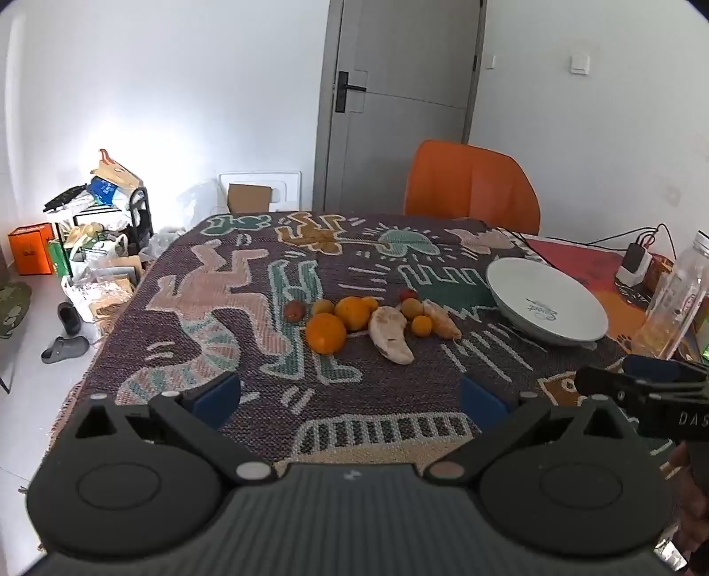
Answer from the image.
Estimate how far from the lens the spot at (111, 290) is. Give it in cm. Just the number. 102.5
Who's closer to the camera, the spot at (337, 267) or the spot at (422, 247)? spot at (337, 267)
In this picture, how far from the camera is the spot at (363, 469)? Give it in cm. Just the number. 6.1
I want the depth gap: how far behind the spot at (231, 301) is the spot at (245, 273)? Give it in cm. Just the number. 6.4
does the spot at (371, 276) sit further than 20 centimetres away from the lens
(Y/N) Y
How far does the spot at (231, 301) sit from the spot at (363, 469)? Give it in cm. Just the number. 35.7
